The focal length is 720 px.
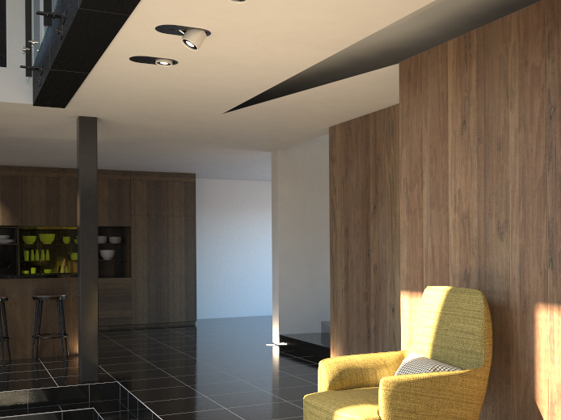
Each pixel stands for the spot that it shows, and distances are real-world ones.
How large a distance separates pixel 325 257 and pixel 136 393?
13.3 ft

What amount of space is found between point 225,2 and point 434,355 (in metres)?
2.35

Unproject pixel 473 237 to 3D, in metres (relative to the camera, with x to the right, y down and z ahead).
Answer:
(1.20, 0.17, 4.41)

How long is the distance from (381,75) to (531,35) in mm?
1785

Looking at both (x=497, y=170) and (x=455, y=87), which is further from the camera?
(x=455, y=87)

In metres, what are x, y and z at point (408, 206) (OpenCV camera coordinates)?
(0.92, -0.03, 5.09)

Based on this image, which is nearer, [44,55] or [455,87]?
[455,87]

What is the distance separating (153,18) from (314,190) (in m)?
5.91

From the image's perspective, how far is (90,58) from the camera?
5.17 metres

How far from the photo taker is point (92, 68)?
544cm

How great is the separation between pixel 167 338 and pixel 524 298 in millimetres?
7671

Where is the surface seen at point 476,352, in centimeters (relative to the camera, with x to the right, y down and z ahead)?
(110, 80, 392)

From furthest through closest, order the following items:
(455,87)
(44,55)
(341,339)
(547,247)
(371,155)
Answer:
(341,339) → (371,155) → (44,55) → (455,87) → (547,247)

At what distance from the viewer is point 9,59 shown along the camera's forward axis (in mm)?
6808

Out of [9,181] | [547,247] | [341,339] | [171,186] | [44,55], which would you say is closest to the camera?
[547,247]

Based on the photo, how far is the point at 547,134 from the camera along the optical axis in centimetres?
385

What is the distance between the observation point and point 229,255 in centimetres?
1406

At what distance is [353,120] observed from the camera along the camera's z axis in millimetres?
7544

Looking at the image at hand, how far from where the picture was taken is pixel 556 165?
149 inches

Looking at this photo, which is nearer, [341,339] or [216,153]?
[341,339]

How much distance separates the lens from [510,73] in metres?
4.14

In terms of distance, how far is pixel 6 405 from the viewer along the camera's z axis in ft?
22.6

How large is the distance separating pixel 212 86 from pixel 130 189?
22.3 ft
